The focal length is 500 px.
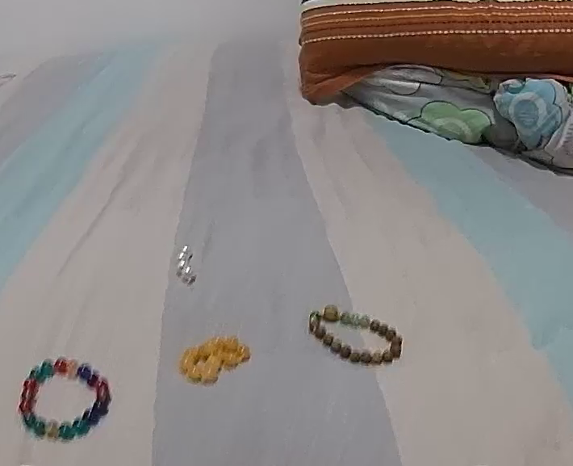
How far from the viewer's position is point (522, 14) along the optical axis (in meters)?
0.678

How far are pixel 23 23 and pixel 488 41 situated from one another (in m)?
1.096

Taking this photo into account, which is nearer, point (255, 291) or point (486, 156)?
point (255, 291)

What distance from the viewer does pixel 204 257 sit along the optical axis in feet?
1.448

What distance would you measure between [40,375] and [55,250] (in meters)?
0.175

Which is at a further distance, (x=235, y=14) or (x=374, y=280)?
(x=235, y=14)

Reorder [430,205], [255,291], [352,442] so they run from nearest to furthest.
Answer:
[352,442] < [255,291] < [430,205]

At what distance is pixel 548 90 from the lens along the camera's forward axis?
68.7 cm

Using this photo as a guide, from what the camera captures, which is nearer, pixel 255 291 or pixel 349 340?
pixel 349 340

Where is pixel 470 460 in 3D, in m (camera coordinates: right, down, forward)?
(0.116, 0.134, 0.267)

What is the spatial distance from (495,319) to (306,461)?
0.214 meters

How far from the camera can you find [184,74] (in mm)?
1008

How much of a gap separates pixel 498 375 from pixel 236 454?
0.200m

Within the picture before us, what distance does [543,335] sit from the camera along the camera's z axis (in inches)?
14.60

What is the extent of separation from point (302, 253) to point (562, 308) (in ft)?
0.819

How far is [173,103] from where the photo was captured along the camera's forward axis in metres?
0.869

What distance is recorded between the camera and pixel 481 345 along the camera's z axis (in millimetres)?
358

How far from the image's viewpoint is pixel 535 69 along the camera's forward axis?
0.705 meters

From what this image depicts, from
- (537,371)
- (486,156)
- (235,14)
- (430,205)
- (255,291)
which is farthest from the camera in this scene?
(235,14)

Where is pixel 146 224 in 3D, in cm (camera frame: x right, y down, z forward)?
(-14.2, -1.2, 49.5)

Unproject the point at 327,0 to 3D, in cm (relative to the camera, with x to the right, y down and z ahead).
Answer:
(7.7, -43.3, 84.4)

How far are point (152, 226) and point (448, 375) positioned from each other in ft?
1.033

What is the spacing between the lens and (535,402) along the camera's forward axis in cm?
30.8
